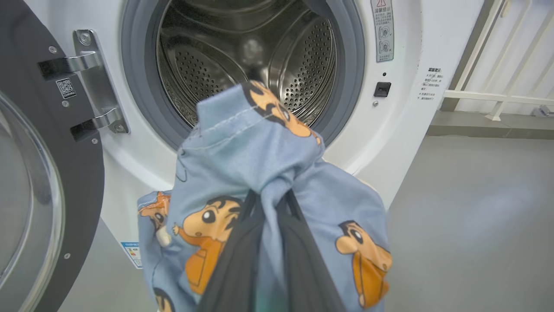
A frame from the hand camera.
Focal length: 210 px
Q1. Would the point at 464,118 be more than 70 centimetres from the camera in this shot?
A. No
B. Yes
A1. B

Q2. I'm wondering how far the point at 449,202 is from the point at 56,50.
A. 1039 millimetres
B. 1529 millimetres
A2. A

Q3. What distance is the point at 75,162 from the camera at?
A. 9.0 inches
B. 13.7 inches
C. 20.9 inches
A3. A

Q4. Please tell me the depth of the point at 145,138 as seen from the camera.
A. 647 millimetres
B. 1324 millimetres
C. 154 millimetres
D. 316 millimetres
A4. D

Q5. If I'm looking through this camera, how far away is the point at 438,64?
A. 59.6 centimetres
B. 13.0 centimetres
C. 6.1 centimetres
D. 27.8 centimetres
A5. D

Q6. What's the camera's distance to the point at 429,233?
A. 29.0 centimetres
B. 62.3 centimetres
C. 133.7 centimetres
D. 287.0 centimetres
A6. B

